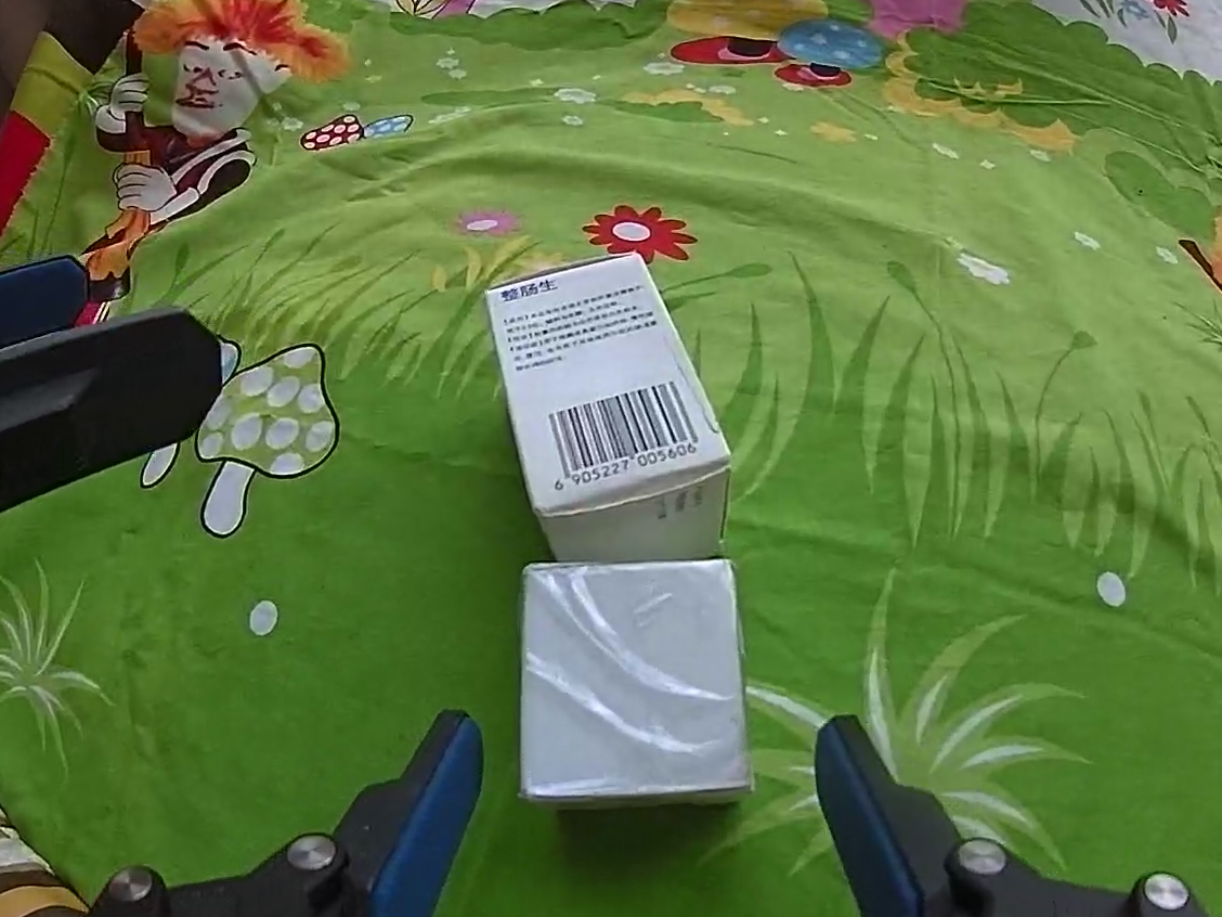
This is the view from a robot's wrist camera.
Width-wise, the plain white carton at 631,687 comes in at 1.5 in.
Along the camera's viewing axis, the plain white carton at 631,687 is 4.4 in out.
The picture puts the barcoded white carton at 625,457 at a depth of 4.9 in.
